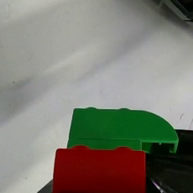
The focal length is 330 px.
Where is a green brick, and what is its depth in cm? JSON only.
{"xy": [119, 131], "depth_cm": 14.2}
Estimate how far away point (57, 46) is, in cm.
21.3
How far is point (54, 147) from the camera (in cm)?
24.5
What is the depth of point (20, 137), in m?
0.215
